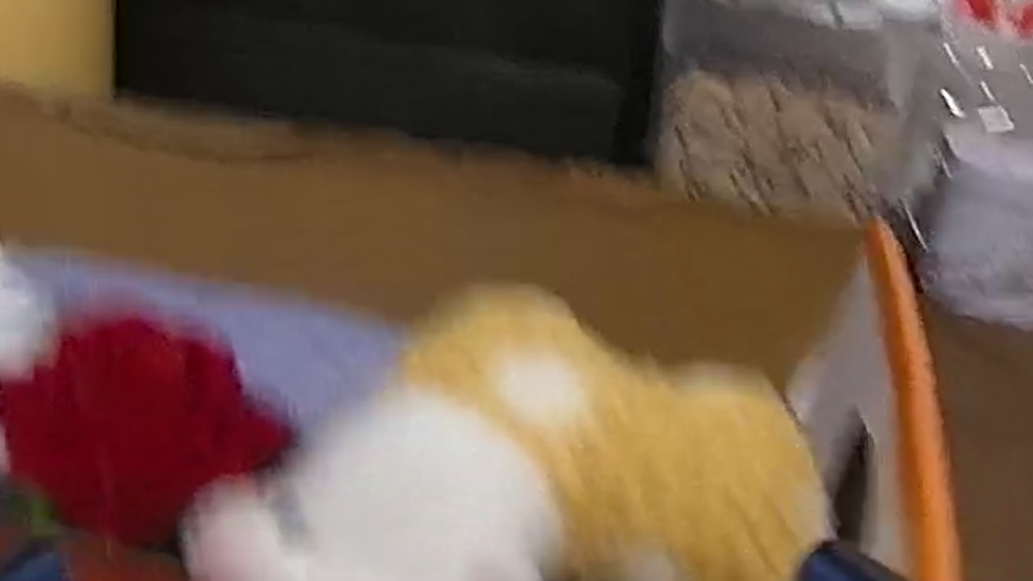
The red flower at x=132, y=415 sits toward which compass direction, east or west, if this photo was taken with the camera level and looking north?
west

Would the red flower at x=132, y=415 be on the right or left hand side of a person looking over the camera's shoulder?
left

